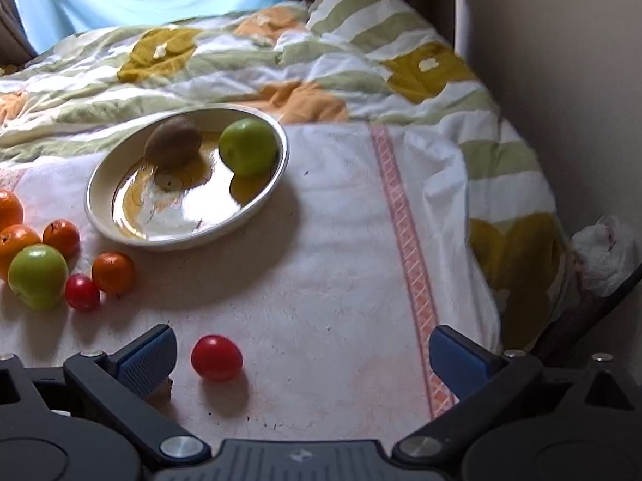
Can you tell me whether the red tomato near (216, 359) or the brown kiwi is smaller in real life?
The red tomato.
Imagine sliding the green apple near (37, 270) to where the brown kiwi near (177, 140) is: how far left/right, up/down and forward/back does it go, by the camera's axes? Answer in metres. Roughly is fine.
Right: 0.09 m; up: 0.12 m; forward: 0.10 m.
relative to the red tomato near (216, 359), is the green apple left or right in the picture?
Left.
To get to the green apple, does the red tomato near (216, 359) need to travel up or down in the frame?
Up.
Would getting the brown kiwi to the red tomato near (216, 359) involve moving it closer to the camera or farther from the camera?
Closer.
